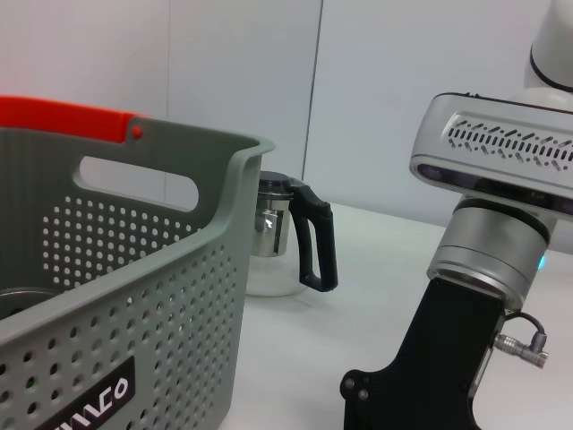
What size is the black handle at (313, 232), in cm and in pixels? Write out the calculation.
Real span ~ 10.7 cm
Edges: (307, 185), (322, 291)
Apparent span = sqrt((322 - 307)**2 + (291 - 185)**2) = 107 px
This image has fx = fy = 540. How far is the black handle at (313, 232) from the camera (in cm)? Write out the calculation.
Depth = focal length * real span / apparent span = 540 * 10.7 / 107 = 54.0 cm
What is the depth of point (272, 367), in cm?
44.6
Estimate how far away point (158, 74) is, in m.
0.597
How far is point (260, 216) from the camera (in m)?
0.548
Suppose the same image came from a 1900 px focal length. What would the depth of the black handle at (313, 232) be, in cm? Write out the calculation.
Depth = focal length * real span / apparent span = 1900 * 10.7 / 107 = 190.0 cm
